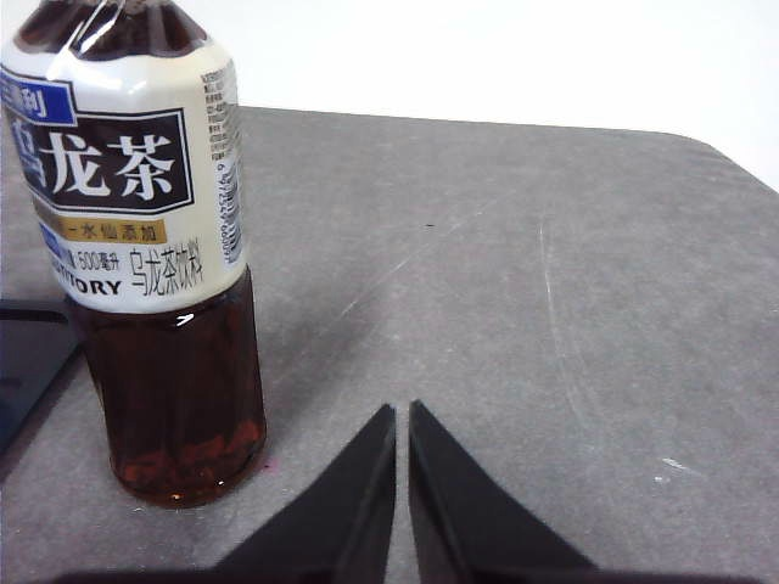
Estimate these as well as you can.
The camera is 21 centimetres above the table.
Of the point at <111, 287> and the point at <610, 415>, the point at <111, 287> is higher.
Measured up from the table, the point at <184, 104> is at 16 centimetres.
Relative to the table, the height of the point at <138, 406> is 6 centimetres.
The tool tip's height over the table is 11 centimetres.
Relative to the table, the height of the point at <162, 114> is 16 centimetres.
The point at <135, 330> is 9 centimetres above the table.
